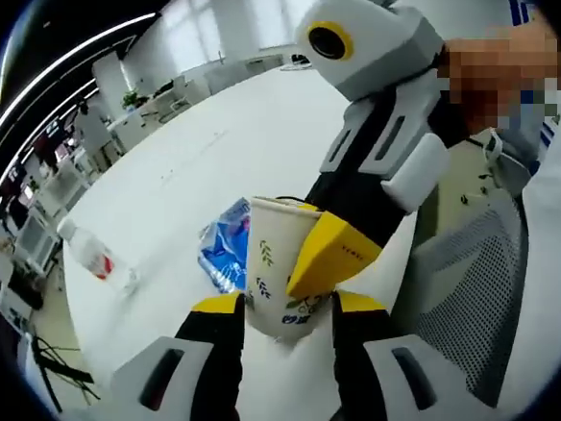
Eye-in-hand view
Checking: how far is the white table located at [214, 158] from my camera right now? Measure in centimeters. 51.4 cm
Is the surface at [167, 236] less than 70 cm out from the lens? yes
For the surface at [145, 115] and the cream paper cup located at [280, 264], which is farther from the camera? the surface at [145, 115]
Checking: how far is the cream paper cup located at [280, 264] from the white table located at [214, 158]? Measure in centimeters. 48.1 cm
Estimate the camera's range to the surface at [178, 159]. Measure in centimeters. 56.7 cm
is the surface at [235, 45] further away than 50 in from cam yes
